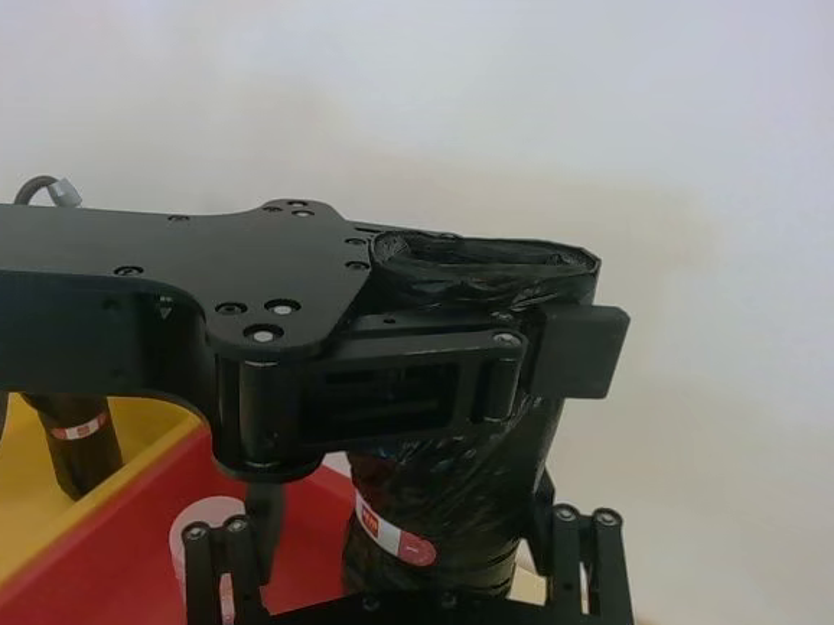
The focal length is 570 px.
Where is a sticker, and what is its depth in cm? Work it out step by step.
Location: (398, 542)
Edges: (357, 511), (432, 563)
Apparent size = √((432 − 357)² + (563 − 511)²) = 91 px
Real size ≈ 2.2 cm
Depth = focal length × real size / apparent size = 570 × 2.2 / 91 = 13.8 cm
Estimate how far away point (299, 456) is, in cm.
9.2
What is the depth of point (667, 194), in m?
0.209
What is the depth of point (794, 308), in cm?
20.4
